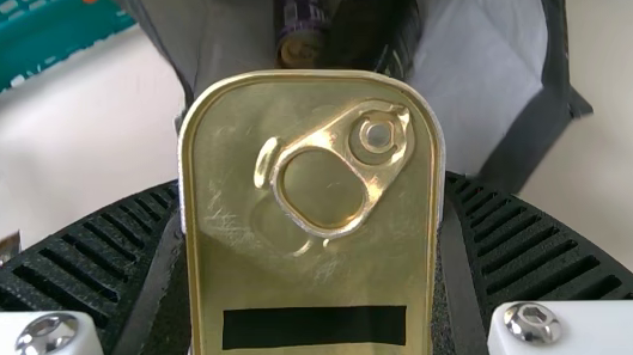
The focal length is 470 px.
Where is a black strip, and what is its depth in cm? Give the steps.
Position in the image: (357, 324)
Endpoints: (223, 329), (405, 324)
Apparent size = √((405 − 223)² + (329 − 324)²) = 182 px
Actual size ≈ 3.9 cm
Distance from the camera = focal length × actual size ÷ apparent size = 470 × 3.9 ÷ 182 = 10.1 cm
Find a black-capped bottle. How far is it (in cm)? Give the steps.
Position in the image: (376, 31)
Endpoints: (338, 9), (420, 33)
Apparent size = √((420 − 338)² + (33 − 9)²) = 85 px
Actual size ≈ 7.2 cm
Distance from the camera = focal length × actual size ÷ apparent size = 470 × 7.2 ÷ 85 = 39.8 cm
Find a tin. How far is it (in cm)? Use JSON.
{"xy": [311, 169], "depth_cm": 9.7}
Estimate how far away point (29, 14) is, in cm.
50.2
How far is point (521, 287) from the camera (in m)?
0.08
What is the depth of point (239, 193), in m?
0.10
